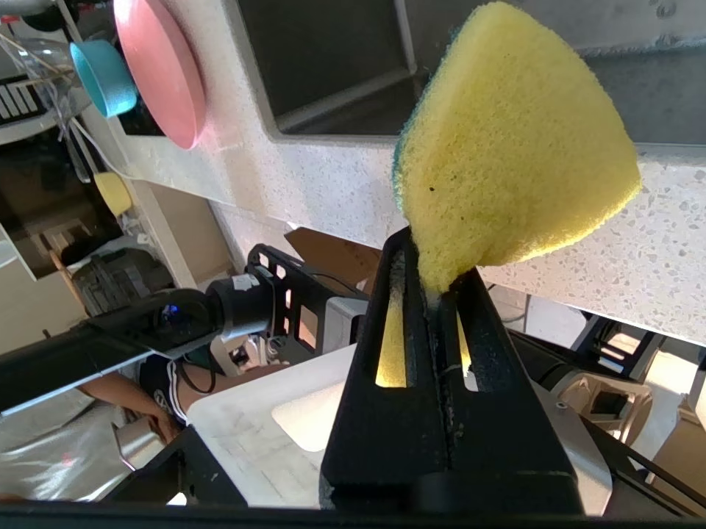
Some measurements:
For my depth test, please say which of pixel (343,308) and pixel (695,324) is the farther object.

pixel (343,308)

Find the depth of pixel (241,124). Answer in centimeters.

approximately 55.0cm

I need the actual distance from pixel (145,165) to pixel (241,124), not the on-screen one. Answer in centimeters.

approximately 56.3cm

